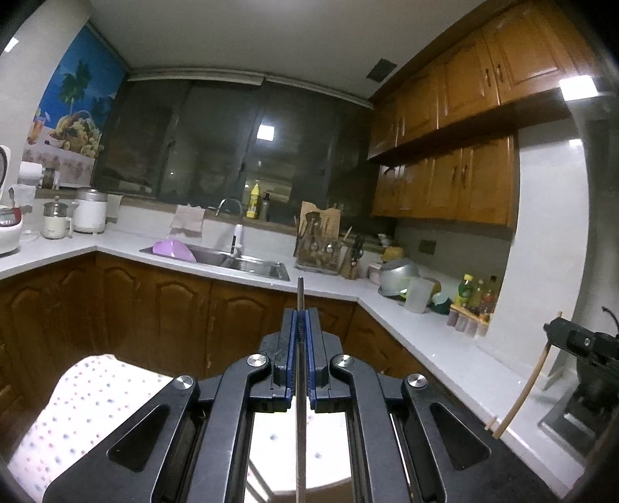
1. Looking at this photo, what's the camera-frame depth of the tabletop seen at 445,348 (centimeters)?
about 64.3 centimeters
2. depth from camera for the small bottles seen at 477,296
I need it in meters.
about 0.901 meters
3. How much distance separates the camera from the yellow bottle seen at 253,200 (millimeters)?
about 1555 millimeters
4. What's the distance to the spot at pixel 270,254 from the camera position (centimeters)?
about 161.0 centimeters
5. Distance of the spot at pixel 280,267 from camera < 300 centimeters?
yep
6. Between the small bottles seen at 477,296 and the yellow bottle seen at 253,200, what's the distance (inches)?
about 57.1 inches
